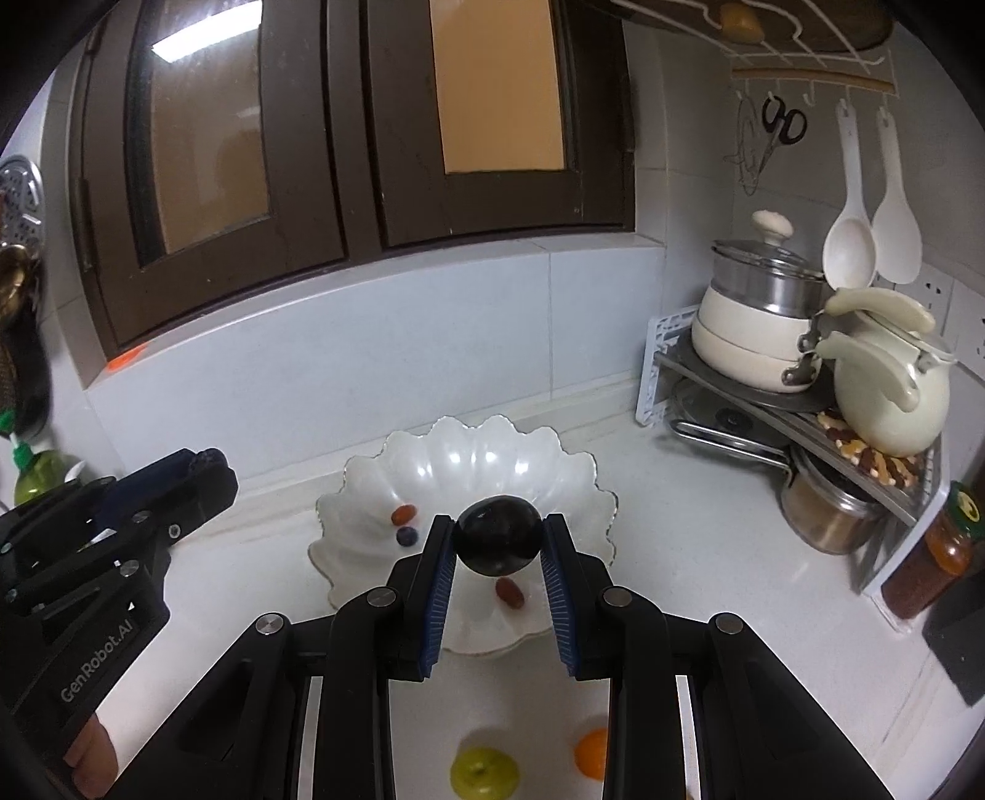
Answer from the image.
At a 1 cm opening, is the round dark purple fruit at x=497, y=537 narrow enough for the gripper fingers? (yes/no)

no

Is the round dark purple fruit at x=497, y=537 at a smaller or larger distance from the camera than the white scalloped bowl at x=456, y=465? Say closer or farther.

closer

